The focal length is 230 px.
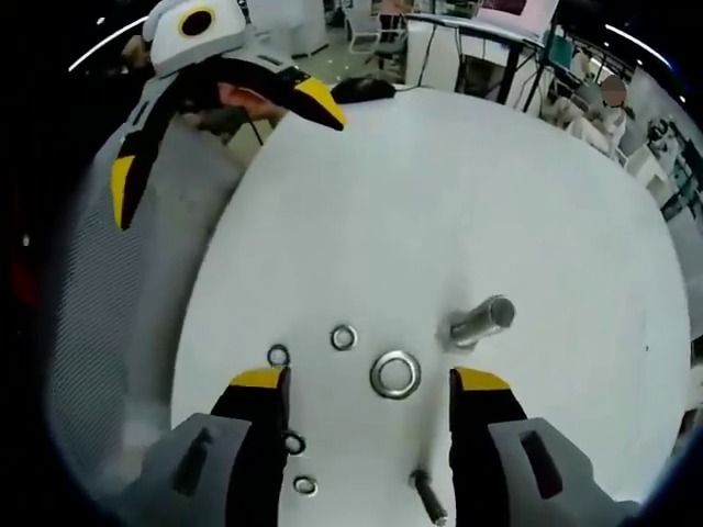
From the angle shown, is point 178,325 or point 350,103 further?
point 350,103

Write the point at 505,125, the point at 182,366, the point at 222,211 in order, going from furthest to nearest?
the point at 505,125 → the point at 222,211 → the point at 182,366

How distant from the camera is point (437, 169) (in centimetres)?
22.9

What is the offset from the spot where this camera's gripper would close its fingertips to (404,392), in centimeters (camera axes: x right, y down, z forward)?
(2.7, 2.3, 1.6)

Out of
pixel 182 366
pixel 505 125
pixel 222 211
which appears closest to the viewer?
pixel 182 366

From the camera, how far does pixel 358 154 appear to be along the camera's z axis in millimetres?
243

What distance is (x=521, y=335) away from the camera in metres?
0.152

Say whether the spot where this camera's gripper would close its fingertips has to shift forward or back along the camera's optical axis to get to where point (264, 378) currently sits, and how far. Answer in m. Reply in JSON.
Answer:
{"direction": "back", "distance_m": 0.035}

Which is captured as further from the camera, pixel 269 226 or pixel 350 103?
pixel 350 103

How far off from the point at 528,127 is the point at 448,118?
185 mm

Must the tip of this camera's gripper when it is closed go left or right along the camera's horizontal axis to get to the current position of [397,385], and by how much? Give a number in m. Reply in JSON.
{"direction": "right", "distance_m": 0.021}

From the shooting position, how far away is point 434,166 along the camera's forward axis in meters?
0.231

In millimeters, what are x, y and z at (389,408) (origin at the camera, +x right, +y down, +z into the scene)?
(20, 96, 138)

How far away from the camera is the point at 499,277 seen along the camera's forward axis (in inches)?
6.87

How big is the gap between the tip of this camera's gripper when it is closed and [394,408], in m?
0.041

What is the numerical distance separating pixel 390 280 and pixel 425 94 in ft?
1.193

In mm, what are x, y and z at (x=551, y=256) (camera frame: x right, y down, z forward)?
(198, -13, 180)

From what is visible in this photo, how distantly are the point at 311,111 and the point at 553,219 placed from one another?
0.899 feet

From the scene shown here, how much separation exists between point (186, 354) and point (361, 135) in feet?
1.013

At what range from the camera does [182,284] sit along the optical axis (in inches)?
7.33

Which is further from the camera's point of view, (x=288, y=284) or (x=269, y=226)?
(x=269, y=226)

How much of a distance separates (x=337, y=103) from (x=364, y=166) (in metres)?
0.175

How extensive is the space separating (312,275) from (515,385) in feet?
0.615

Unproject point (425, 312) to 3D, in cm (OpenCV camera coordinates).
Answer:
(4.9, 3.2, 16.6)

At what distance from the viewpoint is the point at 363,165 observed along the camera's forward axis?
0.768 ft

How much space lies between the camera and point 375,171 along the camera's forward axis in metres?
0.229

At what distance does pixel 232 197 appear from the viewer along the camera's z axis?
233mm
